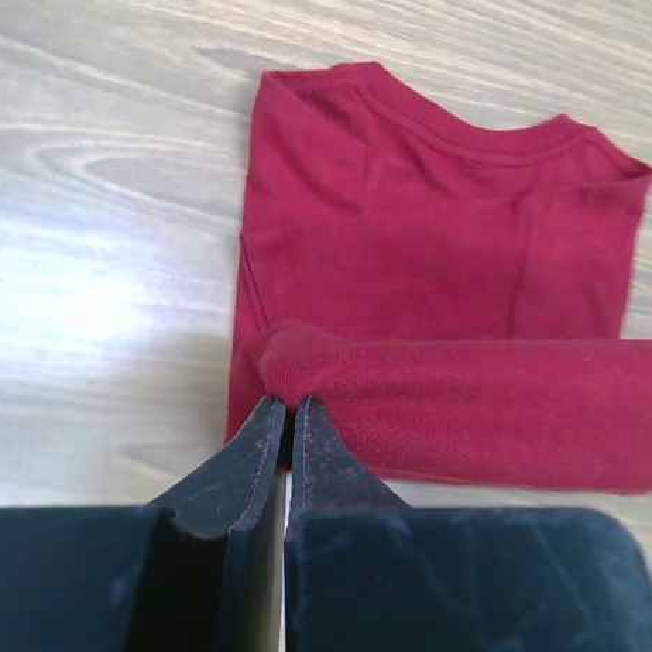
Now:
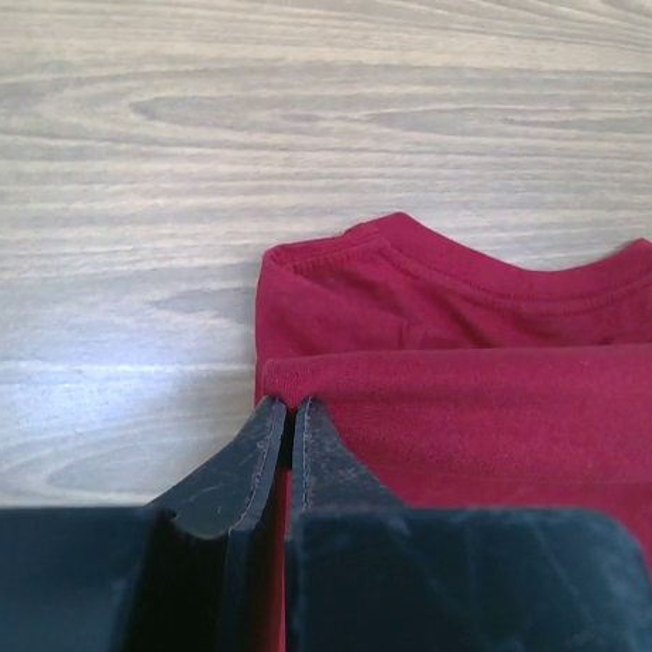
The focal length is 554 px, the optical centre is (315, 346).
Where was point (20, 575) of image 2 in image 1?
on the gripper
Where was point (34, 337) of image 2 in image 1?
[96, 48]
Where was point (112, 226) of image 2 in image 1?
out of view
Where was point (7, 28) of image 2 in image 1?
out of view
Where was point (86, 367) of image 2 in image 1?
[135, 85]
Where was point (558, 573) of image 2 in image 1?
on the gripper
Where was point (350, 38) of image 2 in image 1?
out of view
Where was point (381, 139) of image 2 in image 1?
out of view
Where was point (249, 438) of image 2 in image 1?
on the gripper
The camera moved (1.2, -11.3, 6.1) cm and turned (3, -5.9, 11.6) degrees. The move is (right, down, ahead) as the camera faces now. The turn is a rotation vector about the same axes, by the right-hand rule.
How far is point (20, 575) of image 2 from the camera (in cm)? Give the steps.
In image 1: it moves with the camera, so can't triangulate
Depth by eye ≈ 3.2 cm
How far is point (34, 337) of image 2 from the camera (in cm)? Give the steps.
In image 1: (96, 48)
Lens distortion: small
Without the rotation = (96, 48) rotated by (-3, 5.9, -11.6) degrees = (115, 136)
Parallax in y = 136 - 337 = -201 px
Pixels from centre = 136 - 346 = -210 px
Depth = (focal length * move down - pixels from centre * move ahead) / parallax = (554 * (-11.3) - (-210) * 6.1) / (-201) = (-6260.2 - (-1281)) / (-201) = -4979.2 / (-201) = 24.8 cm
